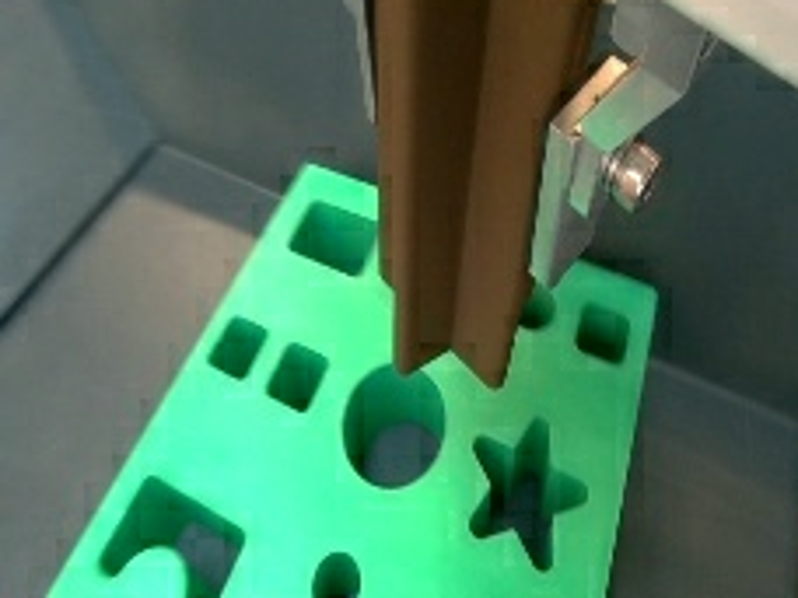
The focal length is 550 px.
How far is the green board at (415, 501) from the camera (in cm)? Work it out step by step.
True span ~ 23.1 cm
Edge pixels: (160, 410), (608, 571)
Span in pixels = sqrt((608 - 160)**2 + (571 - 410)**2) = 476 px
Distance from the camera = focal length * true span / span in pixels = 550 * 23.1 / 476 = 26.7 cm
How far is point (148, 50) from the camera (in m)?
0.416
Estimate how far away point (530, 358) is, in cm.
29.3
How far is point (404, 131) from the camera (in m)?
0.124
